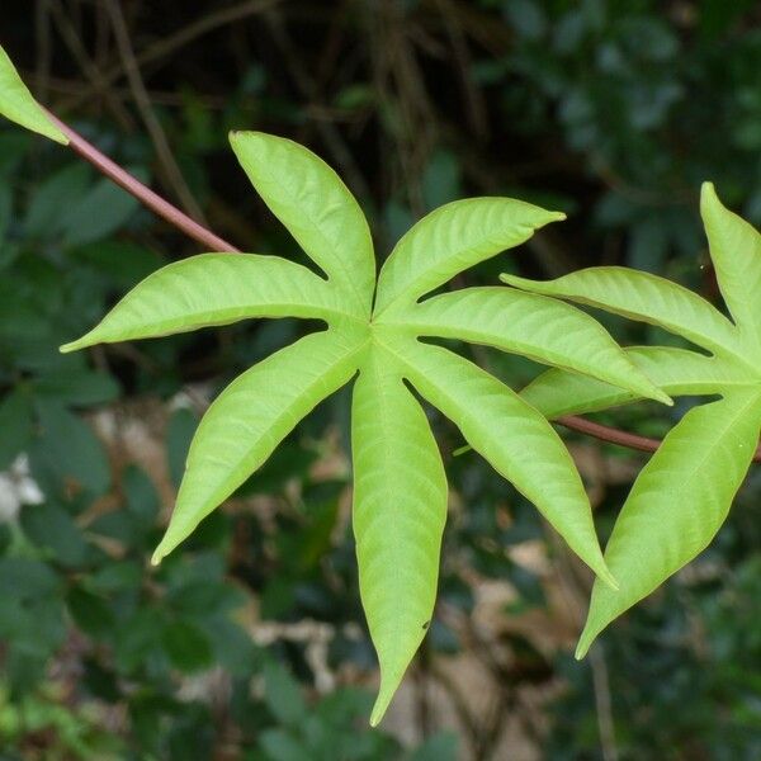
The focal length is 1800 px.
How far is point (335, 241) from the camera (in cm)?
47.3
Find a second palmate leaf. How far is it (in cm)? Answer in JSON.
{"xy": [382, 376], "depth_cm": 45.7}
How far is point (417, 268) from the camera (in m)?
0.471
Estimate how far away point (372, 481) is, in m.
0.438
